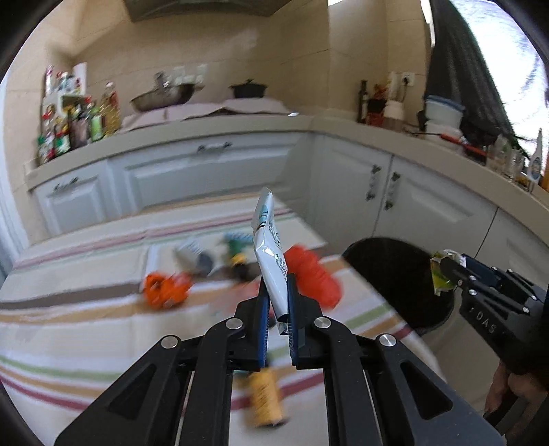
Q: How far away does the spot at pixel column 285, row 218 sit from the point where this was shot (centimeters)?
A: 40.3 cm.
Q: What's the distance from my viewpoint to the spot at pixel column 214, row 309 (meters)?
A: 0.220 m.
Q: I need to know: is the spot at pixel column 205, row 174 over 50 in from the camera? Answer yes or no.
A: No.
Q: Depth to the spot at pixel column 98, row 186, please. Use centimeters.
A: 52.6 cm.
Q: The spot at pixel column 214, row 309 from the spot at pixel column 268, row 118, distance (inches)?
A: 27.0 in.
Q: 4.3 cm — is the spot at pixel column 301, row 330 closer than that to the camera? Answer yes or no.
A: No.
